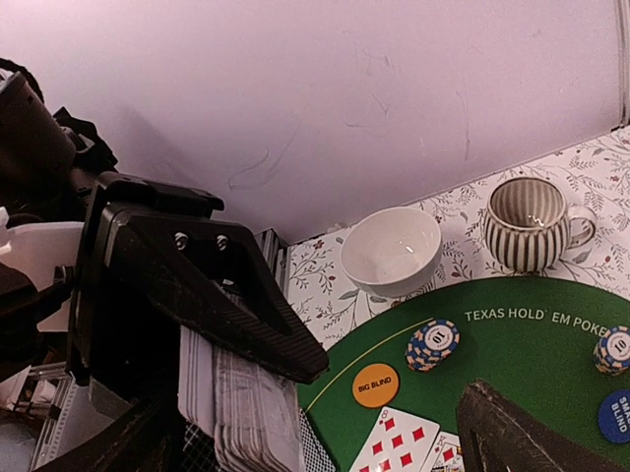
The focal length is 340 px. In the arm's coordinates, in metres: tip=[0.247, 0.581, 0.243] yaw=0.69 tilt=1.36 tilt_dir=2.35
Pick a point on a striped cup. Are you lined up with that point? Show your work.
Striped cup: pixel (543, 210)
Where the gripper would land if lowered straight down: (321, 405)
Offset right in the picture ≈ 0.203 m
Offset up in the picture ≈ 0.224 m
Picture right, in the arm's axes = (cos(yaw), sin(yaw)) = (cos(0.69), sin(0.69)) = (0.771, 0.637)
Picture up, in the arm's axes = (-sin(yaw), cos(yaw)) = (-0.637, 0.771)
Move = offset right × picture right + offset up × picture up = 0.203 × (0.771, 0.637) + 0.224 × (-0.637, 0.771) = (0.014, 0.302) m
Goal = tip + move = (0.247, 0.581) + (0.014, 0.302) = (0.261, 0.883) m
Length of the move = √(0.014² + 0.302²) = 0.302 m
Lined up (within 0.02 m)? 0.302 ≥ 0.02, so no
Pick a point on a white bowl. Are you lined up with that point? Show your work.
White bowl: pixel (392, 251)
Where the gripper would land if lowered straight down: (321, 405)
Offset right in the picture ≈ 0.015 m
Offset up in the picture ≈ 0.262 m
Picture right, in the arm's axes = (cos(yaw), sin(yaw)) = (cos(0.69), sin(0.69)) = (0.771, 0.637)
Picture up, in the arm's axes = (-sin(yaw), cos(yaw)) = (-0.637, 0.771)
Move = offset right × picture right + offset up × picture up = 0.015 × (0.771, 0.637) + 0.262 × (-0.637, 0.771) = (-0.155, 0.212) m
Goal = tip + move = (0.247, 0.581) + (-0.155, 0.212) = (0.092, 0.793) m
Length of the move = √((-0.155)² + 0.212²) = 0.263 m
Lined up (within 0.02 m)? 0.263 ≥ 0.02, so no
